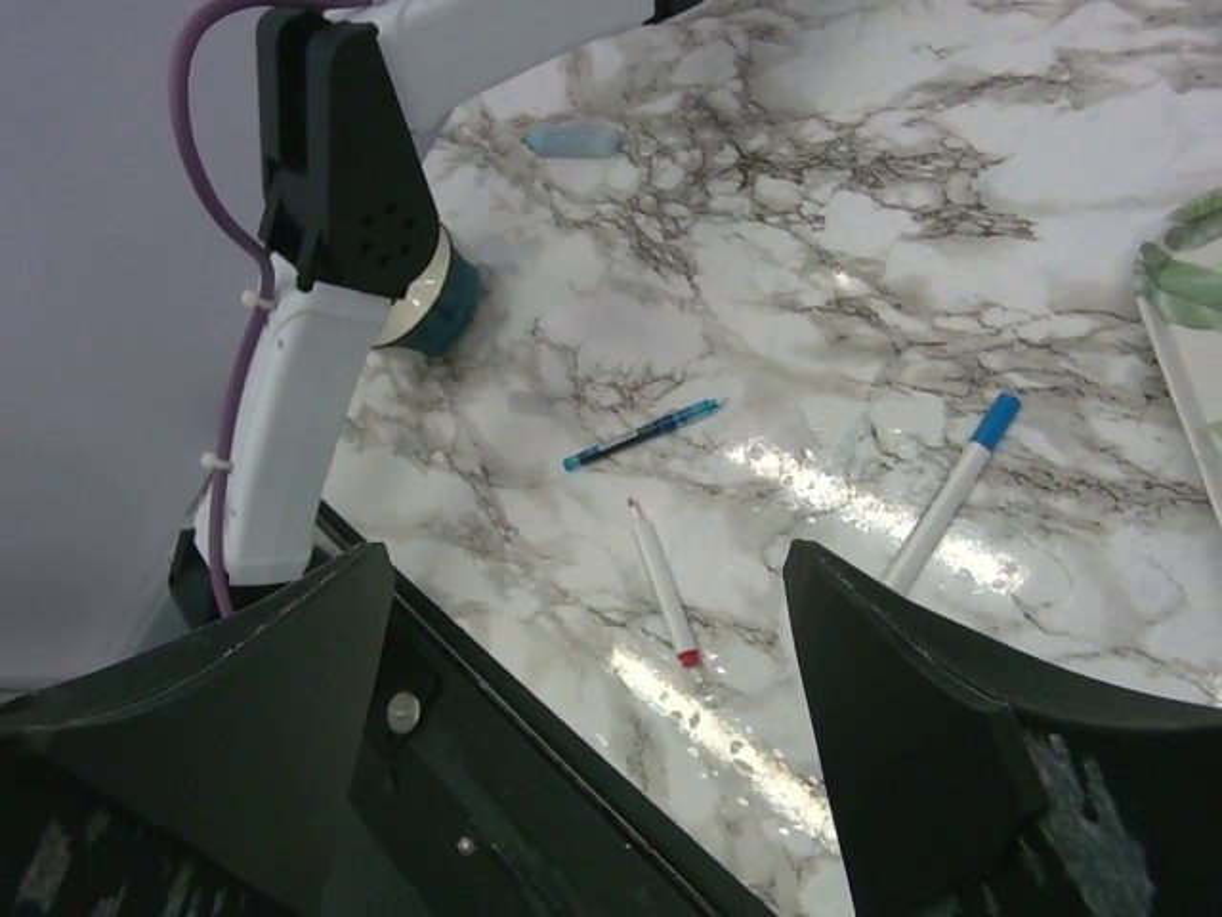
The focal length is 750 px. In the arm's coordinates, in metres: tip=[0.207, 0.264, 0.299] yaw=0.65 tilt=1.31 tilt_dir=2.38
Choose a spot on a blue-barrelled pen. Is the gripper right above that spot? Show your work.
Blue-barrelled pen: pixel (701, 409)
Where the gripper would land: (892, 688)
Offset right in the image ≈ -0.089 m
Offset up in the image ≈ 0.175 m
Image right, in the arm's axes = (cos(yaw), sin(yaw)) = (cos(0.65), sin(0.65)) = (0.796, 0.605)
Image up, in the arm's axes = (-sin(yaw), cos(yaw)) = (-0.605, 0.796)
Move = offset right · image right + offset up · image up = -0.089 · (0.796, 0.605) + 0.175 · (-0.605, 0.796) = (-0.177, 0.085) m
New position = tip + move = (0.207, 0.264) + (-0.177, 0.085) = (0.030, 0.349) m
Length of the move = √((-0.177)² + 0.085²) = 0.196 m
Lined up (within 0.02 m)? 0.196 ≥ 0.02, so no
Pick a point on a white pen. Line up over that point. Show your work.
White pen: pixel (646, 539)
Where the gripper would land: (892, 688)
Offset right in the image ≈ -0.133 m
Offset up in the image ≈ 0.097 m
Image right, in the arm's axes = (cos(yaw), sin(yaw)) = (cos(0.65), sin(0.65)) = (0.796, 0.605)
Image up, in the arm's axes = (-sin(yaw), cos(yaw)) = (-0.605, 0.796)
Move = offset right · image right + offset up · image up = -0.133 · (0.796, 0.605) + 0.097 · (-0.605, 0.796) = (-0.165, -0.003) m
New position = tip + move = (0.207, 0.264) + (-0.165, -0.003) = (0.042, 0.261) m
Length of the move = √((-0.165)² + (-0.003)²) = 0.165 m
Already lined up (within 0.02 m)? 0.165 ≥ 0.02, so no
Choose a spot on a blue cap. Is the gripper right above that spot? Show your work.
Blue cap: pixel (1003, 411)
Where the gripper would land: (892, 688)
Offset right in the image ≈ 0.077 m
Offset up in the image ≈ 0.130 m
Image right, in the arm's axes = (cos(yaw), sin(yaw)) = (cos(0.65), sin(0.65)) = (0.796, 0.605)
Image up, in the arm's axes = (-sin(yaw), cos(yaw)) = (-0.605, 0.796)
Move = offset right · image right + offset up · image up = 0.077 · (0.796, 0.605) + 0.130 · (-0.605, 0.796) = (-0.017, 0.150) m
New position = tip + move = (0.207, 0.264) + (-0.017, 0.150) = (0.190, 0.414) m
Length of the move = √((-0.017)² + 0.150²) = 0.151 m
Lined up (within 0.02 m)? 0.151 ≥ 0.02, so no
